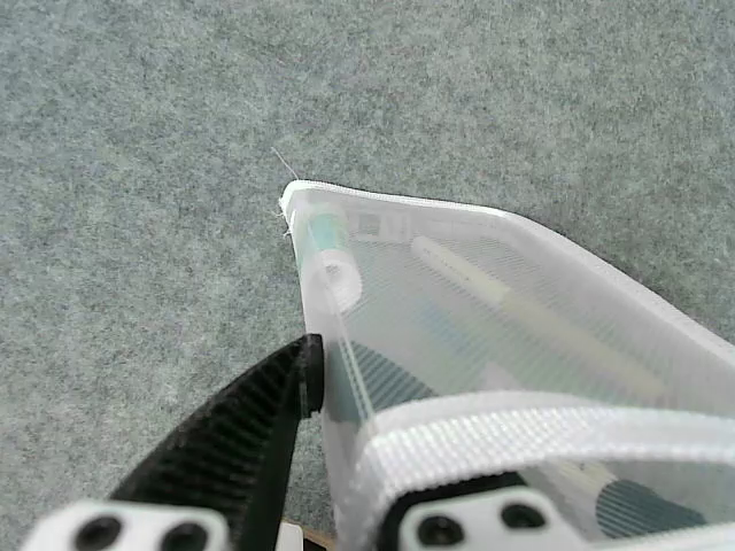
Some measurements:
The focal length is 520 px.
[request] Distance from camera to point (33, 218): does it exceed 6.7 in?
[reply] Yes.
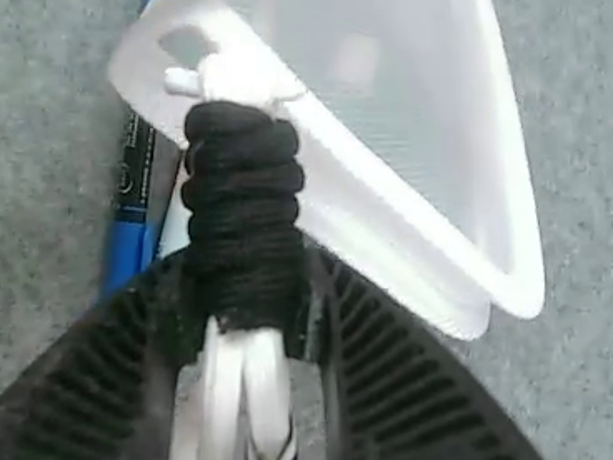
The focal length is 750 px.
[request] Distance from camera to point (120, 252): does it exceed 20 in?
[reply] No.
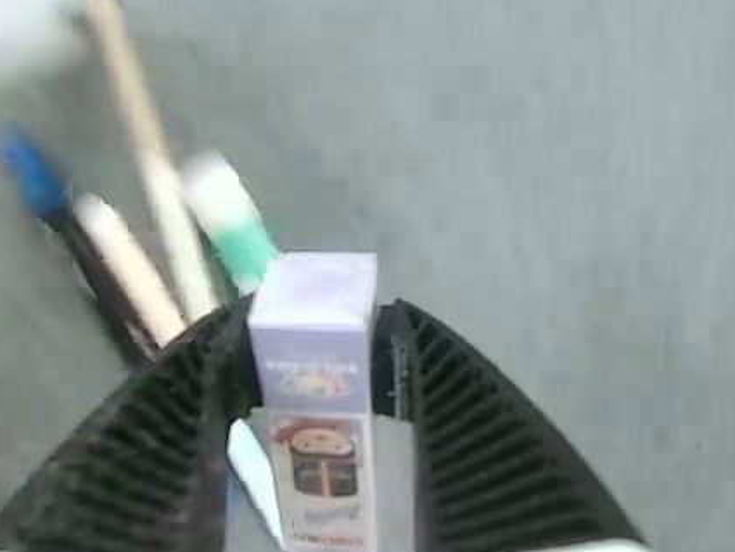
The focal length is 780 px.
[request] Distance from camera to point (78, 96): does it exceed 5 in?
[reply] Yes.
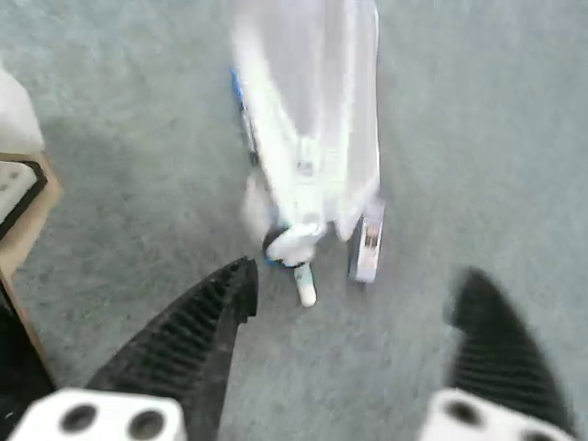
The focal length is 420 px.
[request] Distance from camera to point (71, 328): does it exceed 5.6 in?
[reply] Yes.
